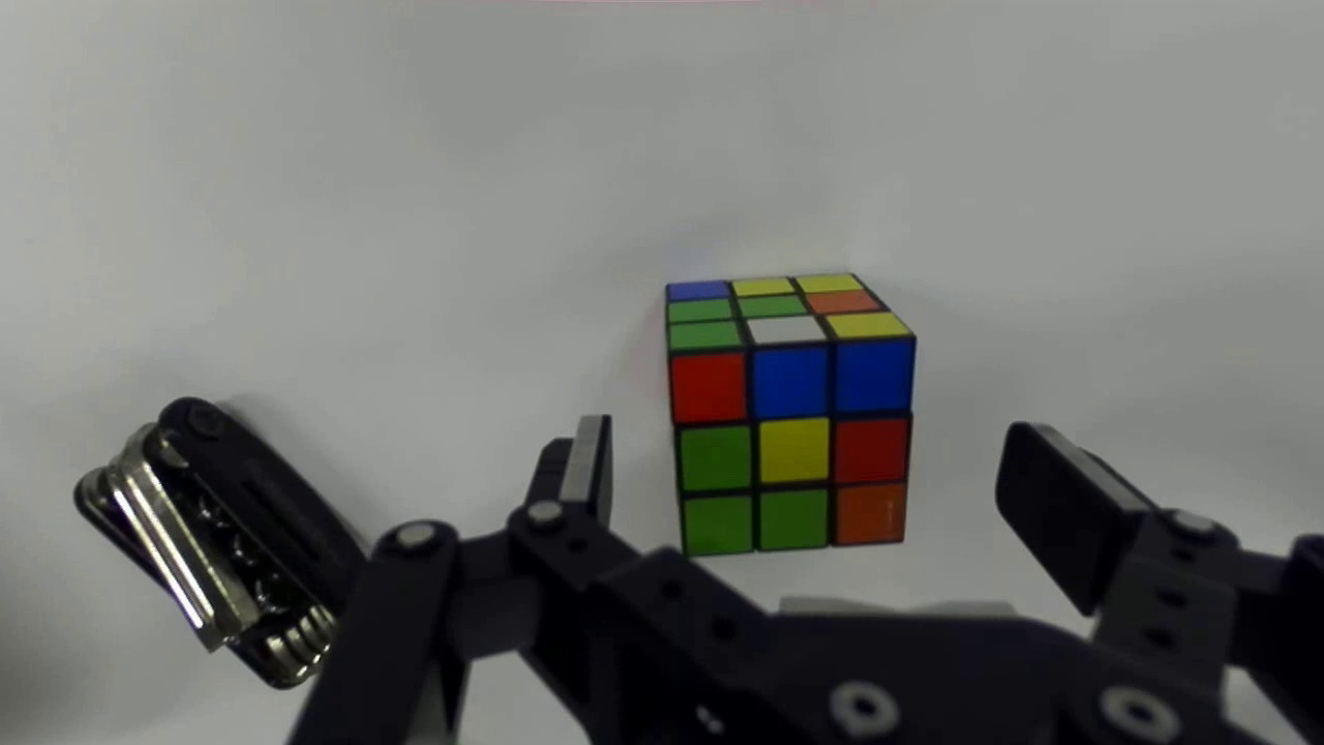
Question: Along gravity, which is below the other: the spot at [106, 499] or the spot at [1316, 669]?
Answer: The one that's lower is the spot at [106, 499].

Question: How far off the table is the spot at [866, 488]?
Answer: Measured up from the table, the spot at [866, 488] is at 53 millimeters.

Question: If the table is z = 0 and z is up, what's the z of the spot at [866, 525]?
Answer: Measured up from the table, the spot at [866, 525] is at 53 millimeters.

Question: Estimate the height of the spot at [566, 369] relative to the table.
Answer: Relative to the table, the height of the spot at [566, 369] is 0 millimeters.

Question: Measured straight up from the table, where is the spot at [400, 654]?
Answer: Relative to the table, the height of the spot at [400, 654] is 127 millimeters.

